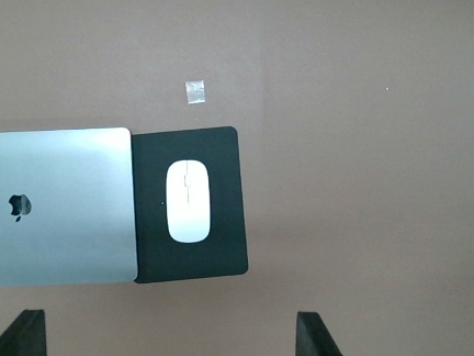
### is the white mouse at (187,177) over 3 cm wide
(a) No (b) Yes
(b)

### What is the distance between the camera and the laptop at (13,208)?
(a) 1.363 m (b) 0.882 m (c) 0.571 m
(c)

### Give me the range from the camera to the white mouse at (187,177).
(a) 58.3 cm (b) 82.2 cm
(a)

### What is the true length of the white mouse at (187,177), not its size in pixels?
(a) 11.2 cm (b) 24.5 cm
(a)

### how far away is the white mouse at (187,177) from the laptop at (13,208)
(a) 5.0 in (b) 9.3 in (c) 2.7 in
(b)

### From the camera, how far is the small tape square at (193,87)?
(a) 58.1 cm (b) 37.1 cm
(a)

